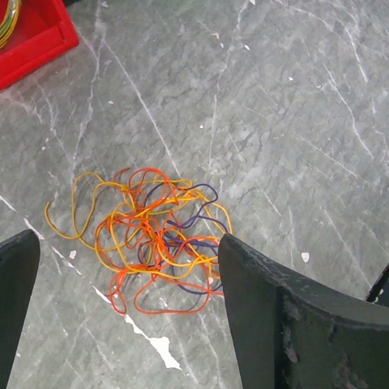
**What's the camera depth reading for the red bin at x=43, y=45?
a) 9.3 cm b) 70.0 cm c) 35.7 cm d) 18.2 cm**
c

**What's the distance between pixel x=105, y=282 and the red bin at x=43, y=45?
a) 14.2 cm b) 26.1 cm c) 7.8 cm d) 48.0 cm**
b

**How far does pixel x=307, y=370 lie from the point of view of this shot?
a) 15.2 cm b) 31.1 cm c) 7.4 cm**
c

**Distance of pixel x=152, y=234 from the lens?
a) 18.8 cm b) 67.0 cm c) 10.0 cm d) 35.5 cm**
d

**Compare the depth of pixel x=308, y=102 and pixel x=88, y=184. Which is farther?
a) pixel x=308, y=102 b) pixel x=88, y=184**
a

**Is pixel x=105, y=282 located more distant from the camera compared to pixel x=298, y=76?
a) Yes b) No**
b

